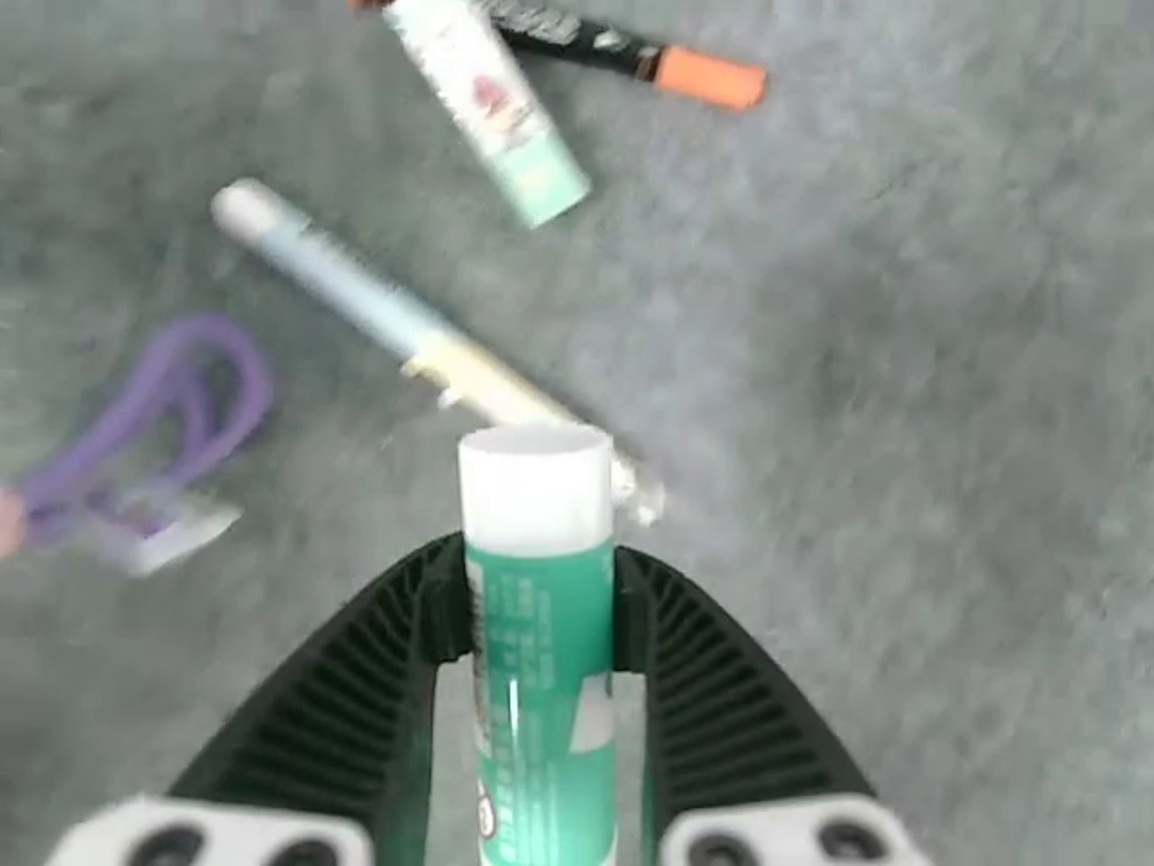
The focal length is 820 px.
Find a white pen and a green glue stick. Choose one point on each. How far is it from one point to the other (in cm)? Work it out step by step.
White pen: pixel (388, 325), depth ~ 22.3 cm
Green glue stick: pixel (536, 598), depth ~ 11.6 cm
Difference in the image plane ~ 6.8 cm
Depth difference = 22.3 - 11.6 = 10.7 cm
Straight-line distance = sqrt(difference in the image plane**2 + depth difference**2) = sqrt(6.8**2 + 10.7**2) = 12.7 cm
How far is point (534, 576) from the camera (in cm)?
11.6
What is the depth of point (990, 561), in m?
0.251
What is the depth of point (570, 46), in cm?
21.4
